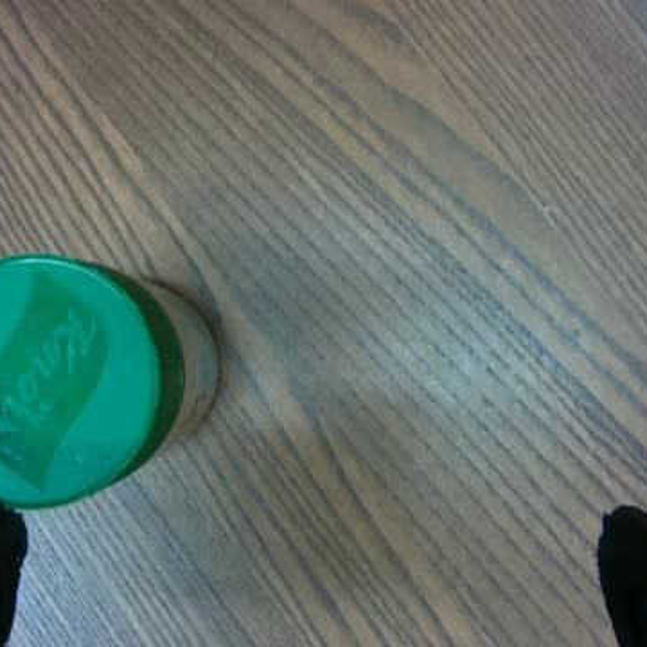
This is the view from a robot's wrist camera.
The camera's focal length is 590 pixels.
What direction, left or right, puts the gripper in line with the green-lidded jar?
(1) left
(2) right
1
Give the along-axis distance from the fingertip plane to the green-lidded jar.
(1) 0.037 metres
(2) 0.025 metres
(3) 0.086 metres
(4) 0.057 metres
4
